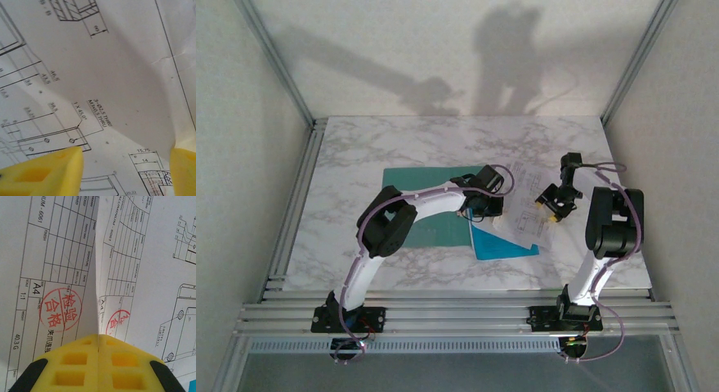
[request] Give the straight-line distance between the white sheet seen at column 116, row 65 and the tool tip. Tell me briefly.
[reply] 4.8 centimetres, roughly.
